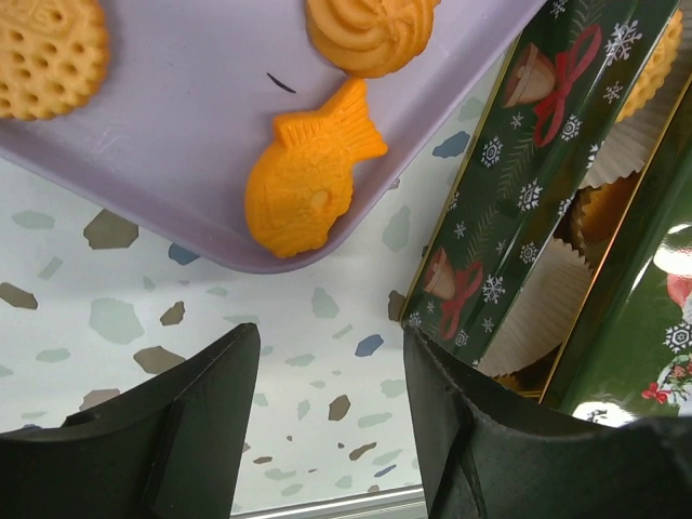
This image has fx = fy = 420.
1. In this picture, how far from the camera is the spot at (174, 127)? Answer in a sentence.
Relative to the camera, the spot at (174, 127) sits at a depth of 13.2 centimetres.
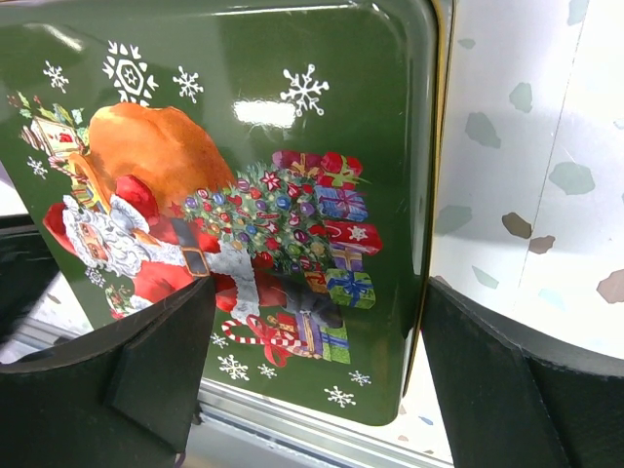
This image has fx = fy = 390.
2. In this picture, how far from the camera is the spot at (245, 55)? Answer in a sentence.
Relative to the camera, the spot at (245, 55) sits at a depth of 9.0 centimetres.
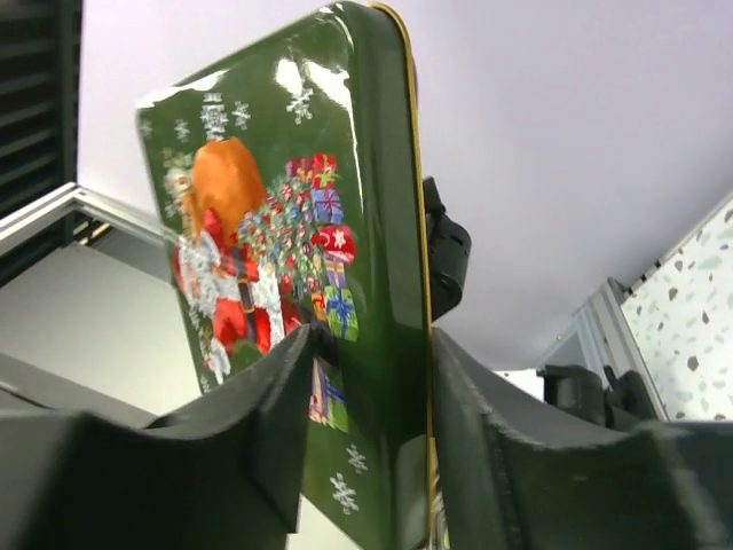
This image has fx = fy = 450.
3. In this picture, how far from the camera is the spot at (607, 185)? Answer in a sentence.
Relative to the camera, the spot at (607, 185) sits at a depth of 65.7 centimetres.
